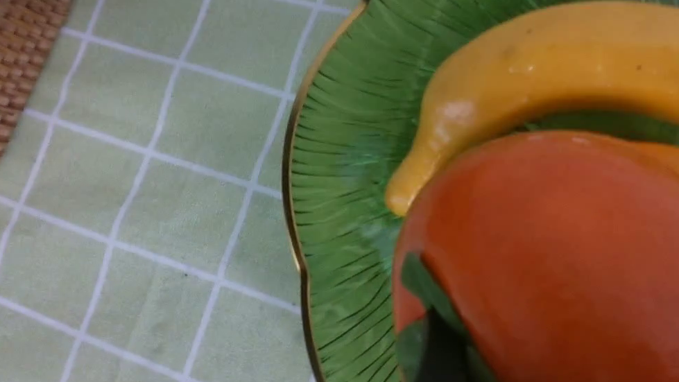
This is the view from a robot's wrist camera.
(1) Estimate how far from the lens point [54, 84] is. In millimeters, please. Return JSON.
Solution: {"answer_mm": 284}
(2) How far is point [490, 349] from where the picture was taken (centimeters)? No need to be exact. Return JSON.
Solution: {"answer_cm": 10}
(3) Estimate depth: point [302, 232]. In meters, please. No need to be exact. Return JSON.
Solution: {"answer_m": 0.21}
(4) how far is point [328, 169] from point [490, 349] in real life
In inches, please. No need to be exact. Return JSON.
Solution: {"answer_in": 5}
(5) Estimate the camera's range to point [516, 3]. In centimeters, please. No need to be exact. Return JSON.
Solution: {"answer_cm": 22}
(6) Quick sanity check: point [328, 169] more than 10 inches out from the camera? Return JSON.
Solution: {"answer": false}
